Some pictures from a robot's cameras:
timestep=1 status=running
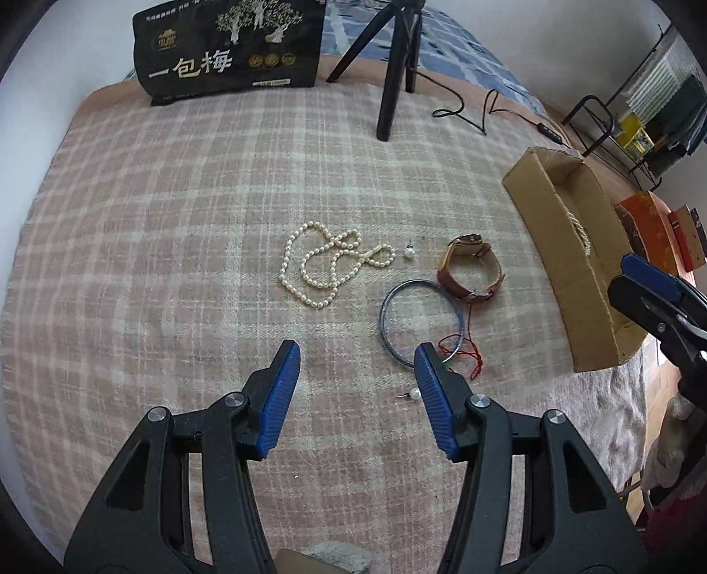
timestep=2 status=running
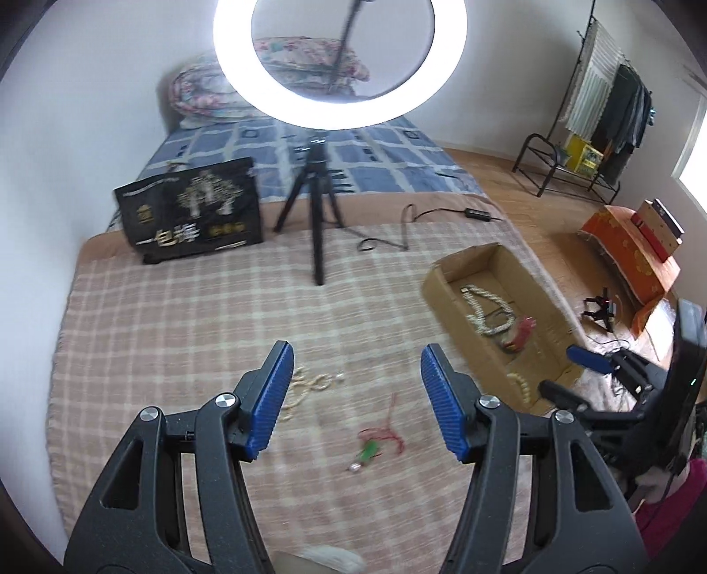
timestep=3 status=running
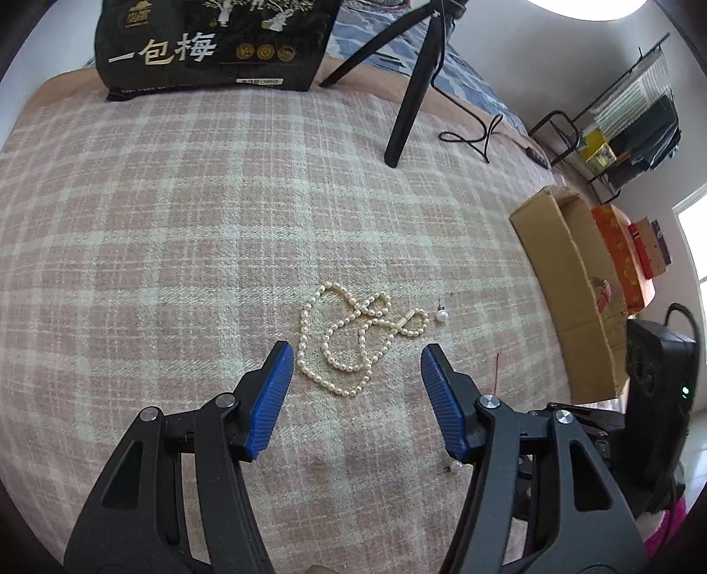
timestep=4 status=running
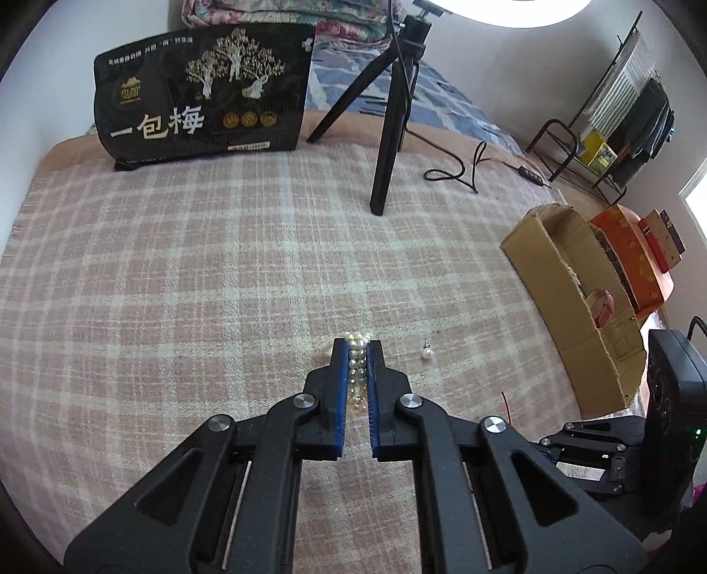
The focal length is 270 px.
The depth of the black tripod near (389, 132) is 23 cm.
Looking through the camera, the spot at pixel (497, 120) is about 150 cm away.
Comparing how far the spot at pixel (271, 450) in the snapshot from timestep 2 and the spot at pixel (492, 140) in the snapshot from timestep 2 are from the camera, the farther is the spot at pixel (492, 140) in the snapshot from timestep 2.
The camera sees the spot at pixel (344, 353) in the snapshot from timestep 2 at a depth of 33 cm.
